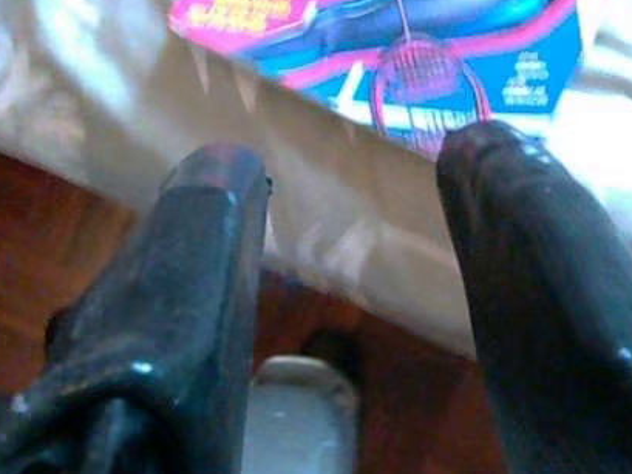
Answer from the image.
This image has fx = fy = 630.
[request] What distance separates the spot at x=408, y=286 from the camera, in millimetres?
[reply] That's 267 millimetres.
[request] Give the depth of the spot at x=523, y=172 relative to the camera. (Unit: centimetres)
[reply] 7.3 centimetres from the camera.
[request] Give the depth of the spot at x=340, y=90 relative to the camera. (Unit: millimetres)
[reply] Estimated at 229 millimetres.
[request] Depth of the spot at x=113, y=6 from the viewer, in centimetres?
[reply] The depth is 25.4 centimetres.
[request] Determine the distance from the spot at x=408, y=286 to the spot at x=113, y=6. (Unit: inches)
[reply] 6.6 inches
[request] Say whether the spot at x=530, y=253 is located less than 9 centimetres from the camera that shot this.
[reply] yes
